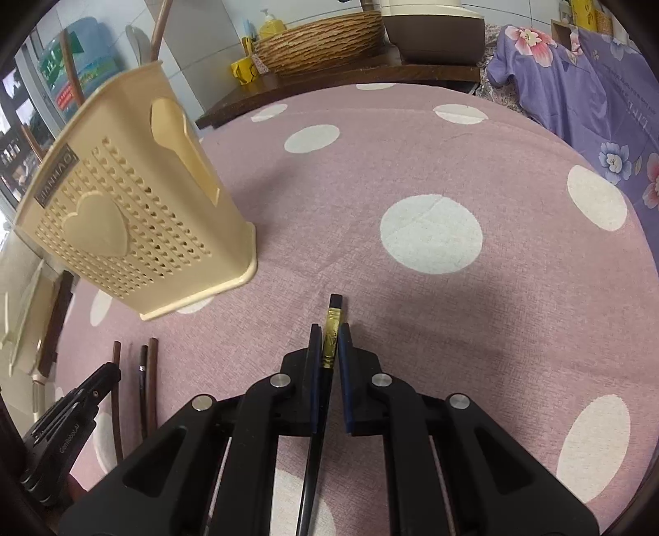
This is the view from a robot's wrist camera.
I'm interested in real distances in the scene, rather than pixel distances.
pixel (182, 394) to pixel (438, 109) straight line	39 cm
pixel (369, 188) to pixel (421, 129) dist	11 cm
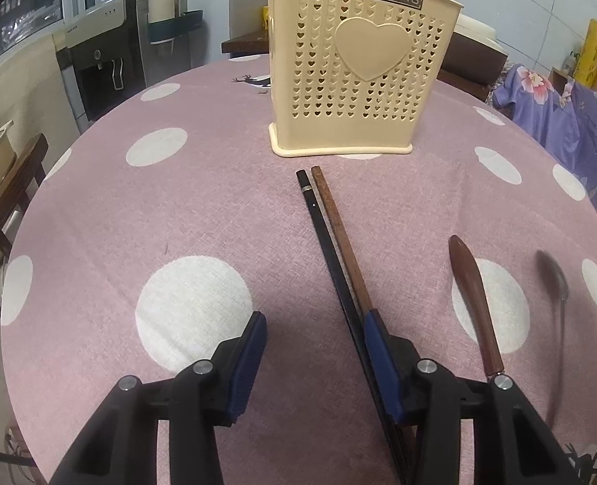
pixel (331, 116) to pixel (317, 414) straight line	20 cm
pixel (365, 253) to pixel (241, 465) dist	13 cm
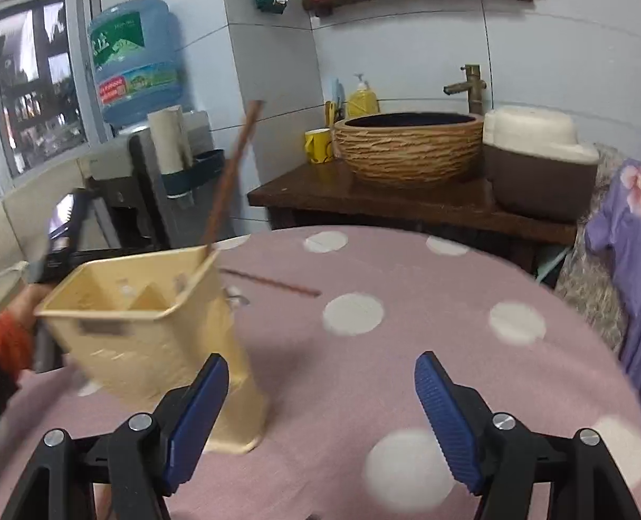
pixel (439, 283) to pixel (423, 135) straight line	34 cm
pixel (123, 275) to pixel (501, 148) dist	56 cm
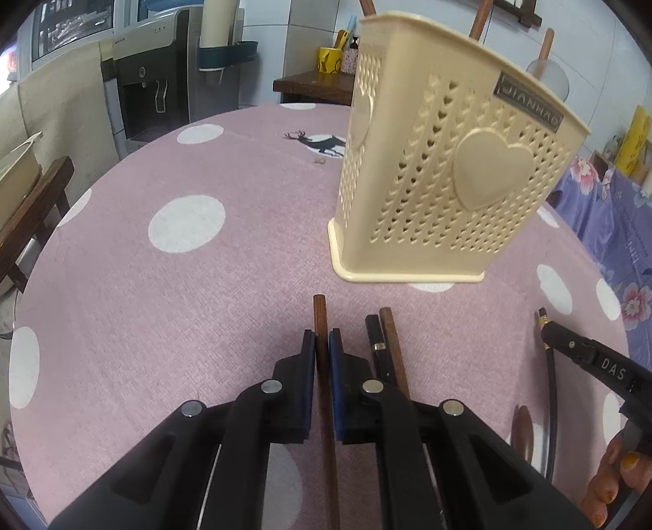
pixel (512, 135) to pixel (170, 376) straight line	22 cm
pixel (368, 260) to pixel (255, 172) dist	16 cm
